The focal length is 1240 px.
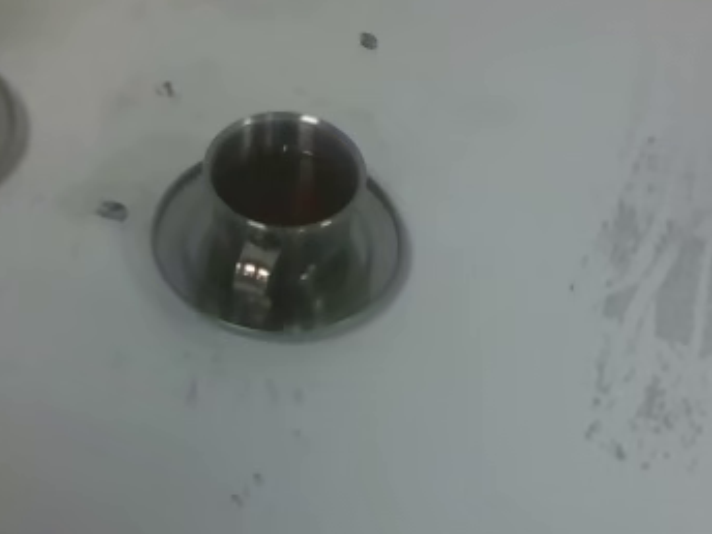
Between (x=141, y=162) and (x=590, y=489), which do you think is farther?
(x=141, y=162)

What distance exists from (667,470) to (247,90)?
236 mm

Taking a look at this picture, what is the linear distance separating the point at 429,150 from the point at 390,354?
0.110 metres

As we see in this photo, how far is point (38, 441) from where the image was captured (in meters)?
0.409

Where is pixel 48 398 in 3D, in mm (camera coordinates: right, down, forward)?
(-105, 45, 421)

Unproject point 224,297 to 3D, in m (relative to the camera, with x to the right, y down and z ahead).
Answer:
(-0.047, 0.011, 0.444)

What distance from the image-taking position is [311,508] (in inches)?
15.87

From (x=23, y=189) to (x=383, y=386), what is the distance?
0.163 meters

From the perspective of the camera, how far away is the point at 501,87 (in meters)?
0.550

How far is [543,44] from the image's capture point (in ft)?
1.882

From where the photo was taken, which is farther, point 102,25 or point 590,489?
point 102,25

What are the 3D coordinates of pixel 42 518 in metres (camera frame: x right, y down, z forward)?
(-0.099, 0.080, 0.391)

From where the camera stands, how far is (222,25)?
1.838 ft

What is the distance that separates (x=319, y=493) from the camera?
407mm

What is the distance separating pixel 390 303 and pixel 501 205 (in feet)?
0.235

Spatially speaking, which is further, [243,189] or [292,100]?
[292,100]

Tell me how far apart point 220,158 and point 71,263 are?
0.228 feet

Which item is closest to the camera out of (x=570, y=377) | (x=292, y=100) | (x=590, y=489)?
(x=590, y=489)

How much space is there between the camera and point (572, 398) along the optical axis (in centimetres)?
44.4

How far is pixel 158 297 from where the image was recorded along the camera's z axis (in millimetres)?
455

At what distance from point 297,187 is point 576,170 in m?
0.126

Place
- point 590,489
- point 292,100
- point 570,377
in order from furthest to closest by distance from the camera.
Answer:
point 292,100
point 570,377
point 590,489

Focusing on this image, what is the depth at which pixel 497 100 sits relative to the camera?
0.545 meters
